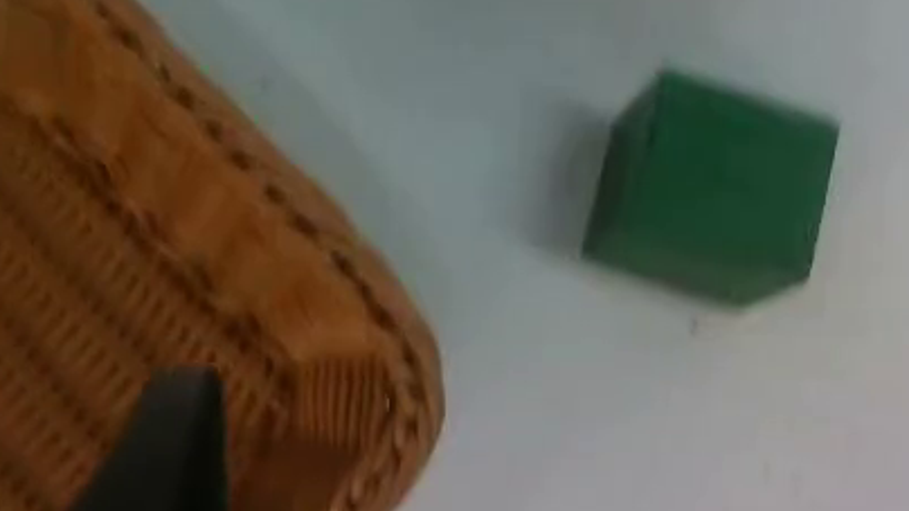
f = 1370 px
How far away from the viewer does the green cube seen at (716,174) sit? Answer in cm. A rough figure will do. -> 37
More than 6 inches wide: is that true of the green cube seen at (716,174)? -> No
